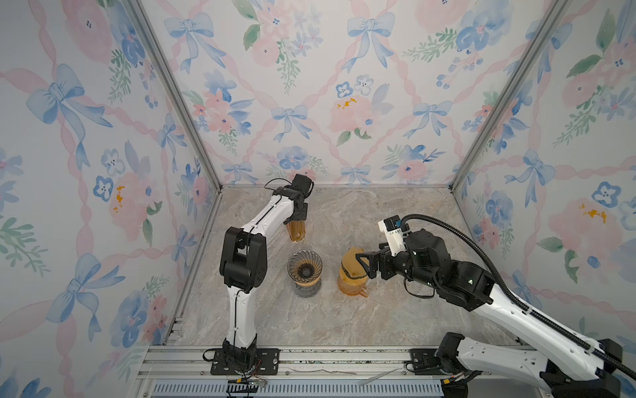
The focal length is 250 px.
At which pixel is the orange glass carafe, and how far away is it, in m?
(354, 290), 0.900 m
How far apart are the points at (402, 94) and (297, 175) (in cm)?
52.4
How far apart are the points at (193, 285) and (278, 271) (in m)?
0.32
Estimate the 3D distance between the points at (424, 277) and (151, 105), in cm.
95.5
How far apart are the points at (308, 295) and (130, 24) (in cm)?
99.3
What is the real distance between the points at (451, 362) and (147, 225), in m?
0.95
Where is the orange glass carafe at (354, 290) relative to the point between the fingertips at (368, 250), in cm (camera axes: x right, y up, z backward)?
-1.3, -17.7, -20.9
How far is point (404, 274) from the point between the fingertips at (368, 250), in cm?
13.9
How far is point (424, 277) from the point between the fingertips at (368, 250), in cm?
18.9
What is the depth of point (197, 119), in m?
1.00
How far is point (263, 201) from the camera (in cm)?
119.3
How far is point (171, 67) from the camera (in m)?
0.85
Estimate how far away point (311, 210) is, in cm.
115.3
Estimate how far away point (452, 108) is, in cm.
98.0
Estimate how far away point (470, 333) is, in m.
0.81
